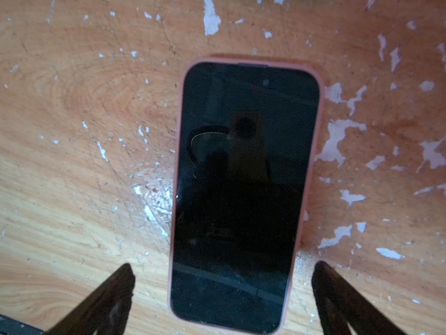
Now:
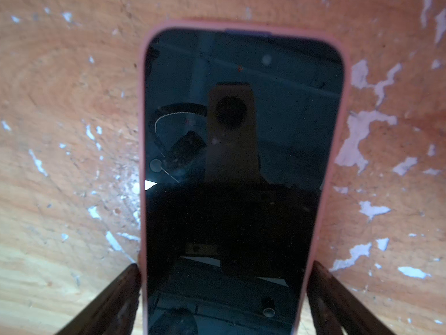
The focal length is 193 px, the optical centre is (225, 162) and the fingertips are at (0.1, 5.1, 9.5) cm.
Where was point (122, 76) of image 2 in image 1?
[166, 92]
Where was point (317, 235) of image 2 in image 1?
[304, 219]
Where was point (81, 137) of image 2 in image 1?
[134, 134]
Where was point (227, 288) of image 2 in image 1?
[234, 254]
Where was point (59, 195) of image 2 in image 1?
[114, 176]
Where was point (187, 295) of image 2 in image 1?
[205, 261]
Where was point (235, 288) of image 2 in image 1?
[240, 255]
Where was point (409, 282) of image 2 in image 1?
[387, 262]
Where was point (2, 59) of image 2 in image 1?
[88, 80]
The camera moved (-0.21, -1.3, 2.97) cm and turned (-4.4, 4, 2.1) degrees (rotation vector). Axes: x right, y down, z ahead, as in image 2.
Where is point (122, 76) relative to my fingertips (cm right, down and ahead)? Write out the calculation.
In image 1: (166, 92)
Lens distortion: small
With the camera's turn undone = (166, 92) rotated by (4.4, -4, -2.1) degrees = (146, 75)
Disparity in x = 146 - 122 = 24 px
Pixels from centre = 146 - 225 = -79 px
Depth = (focal length × move right - pixels from centre × move ahead) / disparity = (193 × (-0.21) - (-79) × 2.97) / 24 = (-40.53 - (-234.63)) / 24 = 194.1 / 24 = 8.1 cm
Right of the camera ≈ -4.3 cm
Down from the camera ≈ -3.4 cm
Offset = (right, down, depth) - fingertips = (-4.3, -3.4, 8.1) - (0.1, 5.1, 9.5) = (-4.4, -8.5, -1.4) cm
Between the fingers? no
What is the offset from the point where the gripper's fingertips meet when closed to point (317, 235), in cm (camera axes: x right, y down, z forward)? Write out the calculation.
In image 1: (304, 219)
Lens distortion: small
With the camera's turn undone = (304, 219) rotated by (4.4, -4, -2.1) degrees = (289, 199)
Disparity in y = 199 - 235 = -36 px
Pixels from centre = 199 - 162 = 37 px
Depth = (focal length × move down - pixels from centre × move ahead) / disparity = (193 × (-1.3) - 37 × 2.97) / (-36) = (-250.9 - 109.89) / (-36) = -360.79 / (-36) = 10.0 cm
Right of the camera ≈ 4.8 cm
Down from the camera ≈ 3.5 cm
Offset = (right, down, depth) - fingertips = (4.8, 3.5, 10.0) - (0.1, 5.1, 9.5) = (4.7, -1.6, 0.5) cm
Between the fingers? maybe
